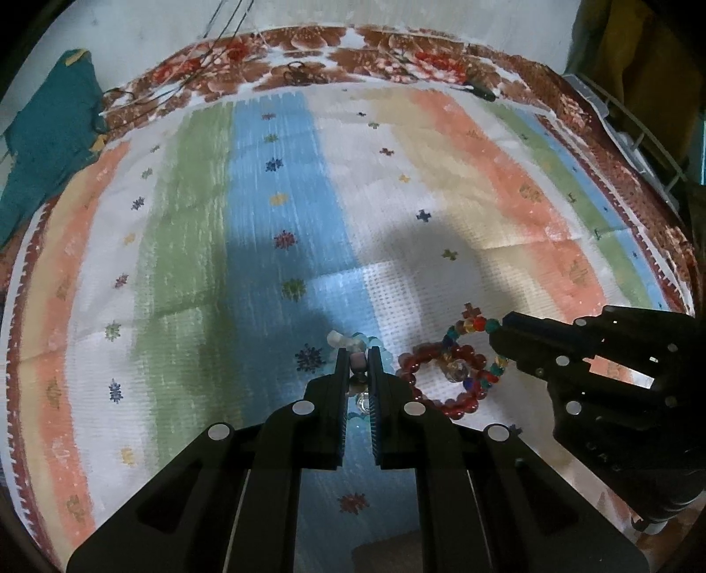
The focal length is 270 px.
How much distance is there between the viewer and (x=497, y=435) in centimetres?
6.2

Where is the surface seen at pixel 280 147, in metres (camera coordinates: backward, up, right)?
(-0.303, 0.183, -0.099)

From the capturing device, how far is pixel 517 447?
55 millimetres

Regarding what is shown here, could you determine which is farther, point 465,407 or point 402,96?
point 402,96

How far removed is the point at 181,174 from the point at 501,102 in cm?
70.1

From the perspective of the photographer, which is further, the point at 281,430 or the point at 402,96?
the point at 402,96

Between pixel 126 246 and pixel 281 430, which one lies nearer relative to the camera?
pixel 281 430

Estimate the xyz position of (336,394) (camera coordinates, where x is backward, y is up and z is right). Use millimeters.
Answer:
(-88, -35, -8)

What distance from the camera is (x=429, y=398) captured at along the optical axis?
0.19 m

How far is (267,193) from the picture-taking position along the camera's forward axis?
26.7 cm

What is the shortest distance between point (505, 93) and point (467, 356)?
73.6 cm

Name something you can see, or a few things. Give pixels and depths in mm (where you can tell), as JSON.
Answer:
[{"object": "striped cloth", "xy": [441, 146], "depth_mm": 338}, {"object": "wire rack", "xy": [640, 146]}, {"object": "dark red bracelet", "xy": [441, 399]}, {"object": "pastel bead bracelet", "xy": [358, 362]}]

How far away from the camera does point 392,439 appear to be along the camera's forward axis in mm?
69

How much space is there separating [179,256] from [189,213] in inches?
2.23

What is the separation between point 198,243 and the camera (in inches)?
9.17

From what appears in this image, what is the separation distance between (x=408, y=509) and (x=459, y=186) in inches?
13.28

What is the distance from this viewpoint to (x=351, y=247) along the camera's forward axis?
0.799 ft

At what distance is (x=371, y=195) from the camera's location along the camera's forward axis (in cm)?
27.5
